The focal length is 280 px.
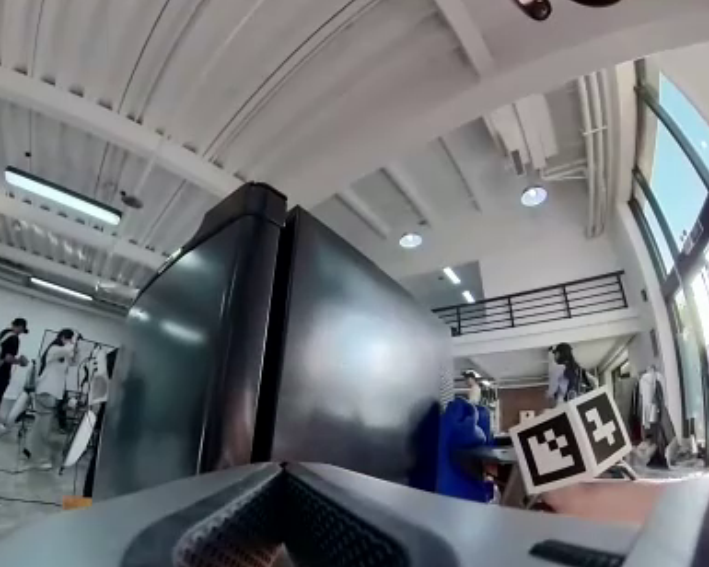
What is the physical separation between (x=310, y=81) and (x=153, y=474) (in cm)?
207.5

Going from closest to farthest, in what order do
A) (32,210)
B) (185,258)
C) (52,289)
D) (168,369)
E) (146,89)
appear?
(168,369)
(185,258)
(146,89)
(32,210)
(52,289)

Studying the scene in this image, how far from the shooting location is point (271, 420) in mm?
140

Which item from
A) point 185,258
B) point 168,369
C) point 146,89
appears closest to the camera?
point 168,369

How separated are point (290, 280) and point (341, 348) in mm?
67

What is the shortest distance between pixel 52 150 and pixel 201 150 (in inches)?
58.53

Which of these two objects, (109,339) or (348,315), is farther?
(109,339)

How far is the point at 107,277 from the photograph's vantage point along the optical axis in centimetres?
350.4

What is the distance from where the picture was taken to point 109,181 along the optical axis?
6.684 ft

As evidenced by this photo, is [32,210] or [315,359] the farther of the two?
[32,210]

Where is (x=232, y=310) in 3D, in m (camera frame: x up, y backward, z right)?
(-0.014, -0.149, -0.069)

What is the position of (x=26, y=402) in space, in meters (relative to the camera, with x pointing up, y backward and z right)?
(-1.227, -1.571, -3.609)

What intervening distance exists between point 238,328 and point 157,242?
3.830 meters

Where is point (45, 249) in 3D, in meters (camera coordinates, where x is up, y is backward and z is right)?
(0.757, -2.648, -4.561)

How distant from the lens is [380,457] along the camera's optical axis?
218 millimetres

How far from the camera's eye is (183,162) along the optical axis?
1890mm

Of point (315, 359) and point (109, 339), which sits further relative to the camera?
point (109, 339)

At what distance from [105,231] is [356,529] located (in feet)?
13.588

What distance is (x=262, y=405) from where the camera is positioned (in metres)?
0.144

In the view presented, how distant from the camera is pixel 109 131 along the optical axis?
1443 mm

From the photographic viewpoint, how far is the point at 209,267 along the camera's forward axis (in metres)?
0.178

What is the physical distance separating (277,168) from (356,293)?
7.674ft

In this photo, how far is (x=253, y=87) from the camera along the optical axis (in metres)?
1.609
